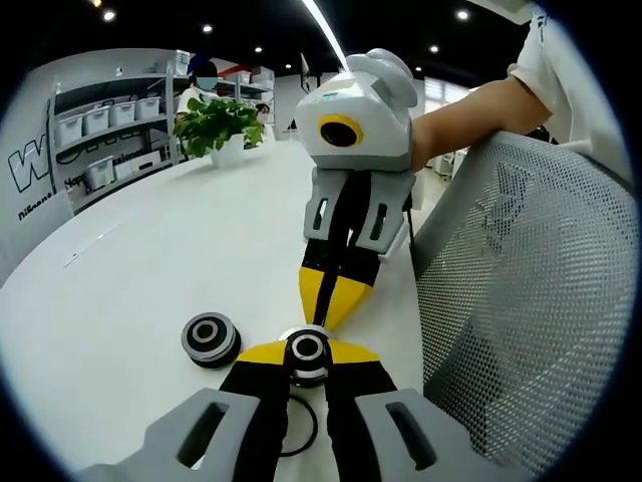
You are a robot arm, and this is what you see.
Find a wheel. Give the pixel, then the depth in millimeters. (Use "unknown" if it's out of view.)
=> <308, 347>, 117 mm
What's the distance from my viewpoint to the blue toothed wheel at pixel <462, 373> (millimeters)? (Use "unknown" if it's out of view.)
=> unknown
